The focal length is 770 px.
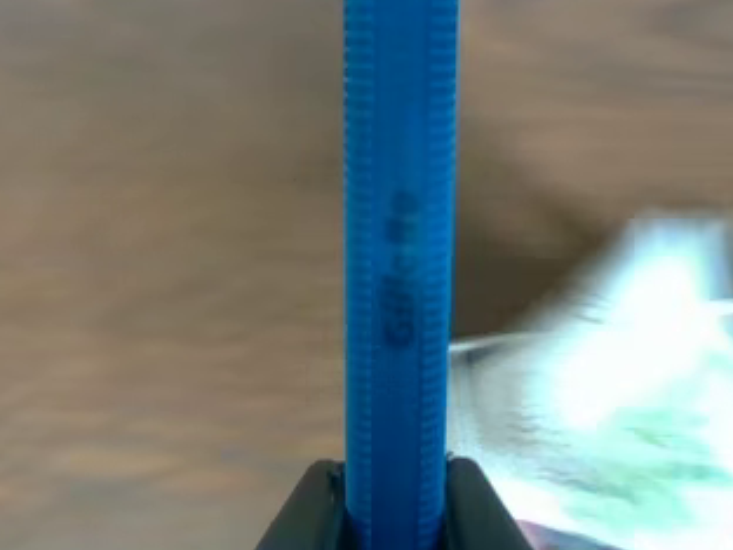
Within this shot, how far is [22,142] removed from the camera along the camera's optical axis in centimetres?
36.0

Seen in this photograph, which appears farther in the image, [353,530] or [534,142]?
[534,142]

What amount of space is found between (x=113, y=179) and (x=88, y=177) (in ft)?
0.039

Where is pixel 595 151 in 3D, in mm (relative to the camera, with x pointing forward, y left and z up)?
(409, -124, 67)

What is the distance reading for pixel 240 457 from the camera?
33.7 cm

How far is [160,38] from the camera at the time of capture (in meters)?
0.386

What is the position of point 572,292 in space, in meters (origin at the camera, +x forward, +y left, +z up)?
(0.384, -0.104, -0.009)

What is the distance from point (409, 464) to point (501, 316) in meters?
0.303

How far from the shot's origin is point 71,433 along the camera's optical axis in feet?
1.079

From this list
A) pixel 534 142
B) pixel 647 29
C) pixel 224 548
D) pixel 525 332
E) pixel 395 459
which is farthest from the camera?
pixel 647 29

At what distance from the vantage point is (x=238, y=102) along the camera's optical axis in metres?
0.383

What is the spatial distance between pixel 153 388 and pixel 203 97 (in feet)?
0.478

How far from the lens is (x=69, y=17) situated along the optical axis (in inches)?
15.02

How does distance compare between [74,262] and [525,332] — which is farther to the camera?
[525,332]

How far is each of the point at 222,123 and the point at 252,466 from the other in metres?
0.166

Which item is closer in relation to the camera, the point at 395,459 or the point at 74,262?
the point at 395,459

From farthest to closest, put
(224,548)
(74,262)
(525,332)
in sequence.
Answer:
(525,332) → (74,262) → (224,548)

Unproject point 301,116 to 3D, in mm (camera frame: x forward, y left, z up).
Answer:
(387, 33, 81)

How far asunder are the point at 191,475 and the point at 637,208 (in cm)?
26.1

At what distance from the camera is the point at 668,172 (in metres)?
0.413

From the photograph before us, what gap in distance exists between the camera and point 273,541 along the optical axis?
7.4 centimetres

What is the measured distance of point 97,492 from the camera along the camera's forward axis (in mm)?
324
